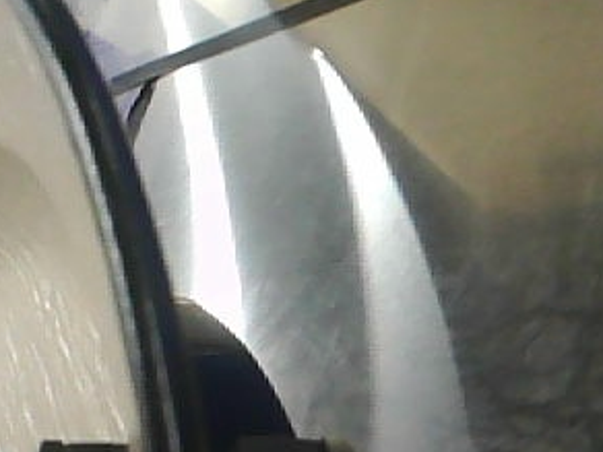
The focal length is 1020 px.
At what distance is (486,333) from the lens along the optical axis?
0.34 meters

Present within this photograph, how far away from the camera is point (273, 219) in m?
0.45

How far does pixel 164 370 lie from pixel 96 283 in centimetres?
7.1

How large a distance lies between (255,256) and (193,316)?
215 mm

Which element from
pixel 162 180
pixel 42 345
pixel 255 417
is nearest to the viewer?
pixel 42 345

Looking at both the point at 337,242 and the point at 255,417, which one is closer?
the point at 255,417

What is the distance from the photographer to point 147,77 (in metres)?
0.63

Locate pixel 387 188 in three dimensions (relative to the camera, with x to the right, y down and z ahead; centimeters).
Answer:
(3.4, -1.5, 41.2)

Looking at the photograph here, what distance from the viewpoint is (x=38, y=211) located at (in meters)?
0.18

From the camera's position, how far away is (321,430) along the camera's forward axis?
368mm

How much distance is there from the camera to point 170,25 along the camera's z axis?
25.50 inches

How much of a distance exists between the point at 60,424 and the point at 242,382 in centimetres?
5.6

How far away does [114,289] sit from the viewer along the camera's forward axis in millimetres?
104

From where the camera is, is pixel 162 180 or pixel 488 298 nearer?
pixel 488 298

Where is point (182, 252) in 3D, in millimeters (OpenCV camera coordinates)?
(-57, 13, 486)

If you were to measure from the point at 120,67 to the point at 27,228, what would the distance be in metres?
0.49

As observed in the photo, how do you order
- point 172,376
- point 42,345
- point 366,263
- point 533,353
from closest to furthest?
point 172,376 → point 42,345 → point 533,353 → point 366,263

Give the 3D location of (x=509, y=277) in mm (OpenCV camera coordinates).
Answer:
(68, 17, 351)

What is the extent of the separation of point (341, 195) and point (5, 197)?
25.1 centimetres

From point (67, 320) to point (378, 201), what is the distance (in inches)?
9.71

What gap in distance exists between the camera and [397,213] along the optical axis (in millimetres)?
401

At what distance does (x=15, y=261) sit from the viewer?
195mm

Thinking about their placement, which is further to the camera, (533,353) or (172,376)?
(533,353)
